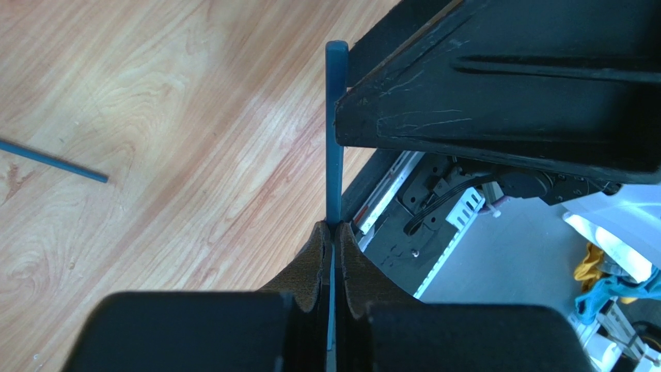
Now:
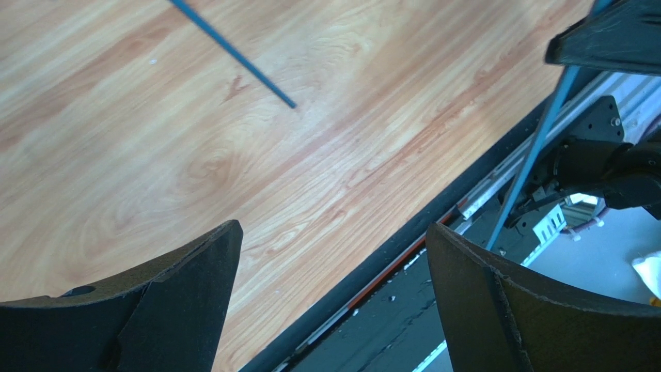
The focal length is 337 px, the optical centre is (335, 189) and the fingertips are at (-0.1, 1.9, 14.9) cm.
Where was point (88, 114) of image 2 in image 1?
out of view
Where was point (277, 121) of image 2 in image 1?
[90, 201]
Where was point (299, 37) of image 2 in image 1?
[81, 98]
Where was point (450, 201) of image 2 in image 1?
[347, 216]
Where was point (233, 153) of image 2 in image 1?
[45, 253]
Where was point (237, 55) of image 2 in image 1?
[2, 142]
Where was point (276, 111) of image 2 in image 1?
[85, 191]
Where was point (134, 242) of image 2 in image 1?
out of view
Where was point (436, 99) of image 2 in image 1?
[292, 117]
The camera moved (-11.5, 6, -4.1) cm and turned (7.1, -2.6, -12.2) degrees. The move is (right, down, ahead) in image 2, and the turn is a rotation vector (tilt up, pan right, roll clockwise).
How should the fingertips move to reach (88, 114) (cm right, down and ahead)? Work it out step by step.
Match in image 1: out of view, so can't triangulate
Depth ≈ 23.8 cm
Right of the camera ≈ -17.7 cm
Down from the camera ≈ -5.4 cm
Offset = (right, down, depth) - fingertips = (-17.7, -5.4, 23.8) - (-0.1, 1.9, 14.9) = (-17.6, -7.3, 8.9) cm
Between the fingers? no
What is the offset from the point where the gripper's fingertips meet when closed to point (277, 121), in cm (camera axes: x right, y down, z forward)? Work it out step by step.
Match in image 1: (90, 201)
Lens distortion: small
Without the rotation = (90, 201) rotated by (-7.1, 2.6, 12.2) degrees = (111, 193)
Shift in x = 111 - 277 = -166 px
Pixels from centre = 111 - 335 = -224 px
Depth = (focal length · move right - pixels from centre · move ahead) / shift = (337 · (-11.5) - (-224) · (-4.1)) / (-166) = (-3875.5 - 918.4) / (-166) = -4793.9 / (-166) = 28.9 cm
Right of the camera = (x - centre x) · depth / focal length = (277 - 335) · 28.9 / 337 = -5.0 cm
Down from the camera = (y - centre y) · depth / focal length = (121 - 189) · 28.9 / 337 = -5.8 cm
Offset = (right, down, depth) - fingertips = (-5.0, -5.8, 28.9) - (-0.1, 1.9, 14.9) = (-4.9, -7.7, 14.0) cm
Between the fingers? no
